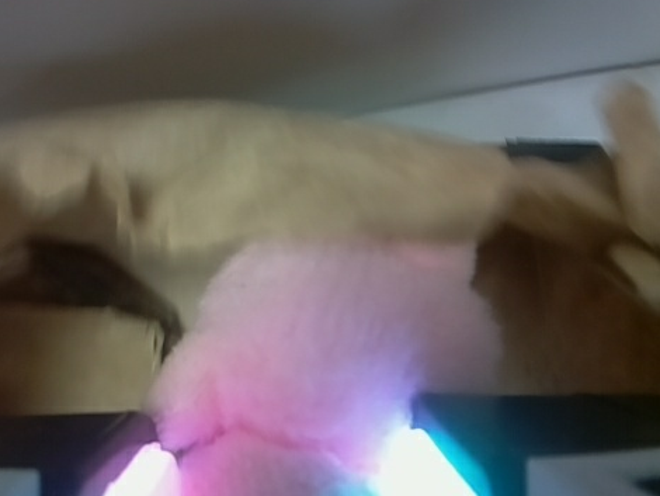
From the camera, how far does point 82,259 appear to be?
0.171 metres

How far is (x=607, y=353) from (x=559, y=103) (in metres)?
0.093

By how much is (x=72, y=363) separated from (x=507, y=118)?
19.7 centimetres

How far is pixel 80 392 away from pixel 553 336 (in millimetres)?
190

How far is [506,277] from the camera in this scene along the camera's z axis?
182 millimetres

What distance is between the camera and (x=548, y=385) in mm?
186

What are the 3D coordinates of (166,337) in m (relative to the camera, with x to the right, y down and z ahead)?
(-0.064, 0.035, 0.174)

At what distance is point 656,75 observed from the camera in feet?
0.610

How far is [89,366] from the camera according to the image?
0.578ft

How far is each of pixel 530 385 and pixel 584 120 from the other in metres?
0.103

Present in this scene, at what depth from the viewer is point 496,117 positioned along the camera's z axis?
18.2 cm

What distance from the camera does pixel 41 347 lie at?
0.575ft

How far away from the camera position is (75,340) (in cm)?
17.5

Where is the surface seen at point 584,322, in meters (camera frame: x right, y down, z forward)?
(0.092, 0.027, 0.174)

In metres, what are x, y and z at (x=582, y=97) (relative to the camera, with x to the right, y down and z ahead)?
(0.094, -0.056, 0.183)

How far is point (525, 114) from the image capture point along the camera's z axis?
183 mm

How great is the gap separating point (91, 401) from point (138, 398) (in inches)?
0.82
